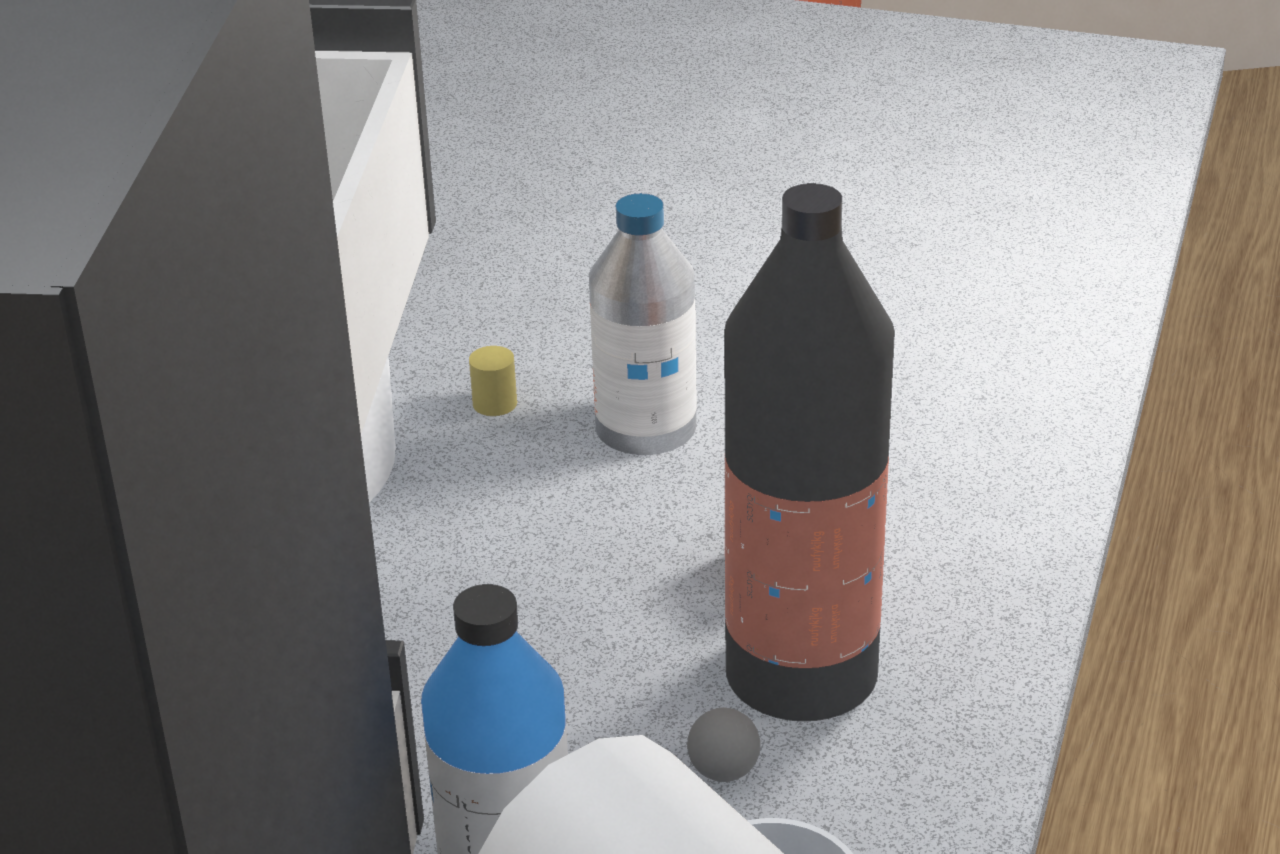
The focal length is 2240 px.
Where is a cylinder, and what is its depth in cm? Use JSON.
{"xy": [493, 380], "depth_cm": 148.7}
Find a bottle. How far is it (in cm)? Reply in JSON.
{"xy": [806, 471], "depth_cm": 115.3}
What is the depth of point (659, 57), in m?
1.94
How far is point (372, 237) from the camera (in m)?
1.02
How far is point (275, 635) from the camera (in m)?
0.82
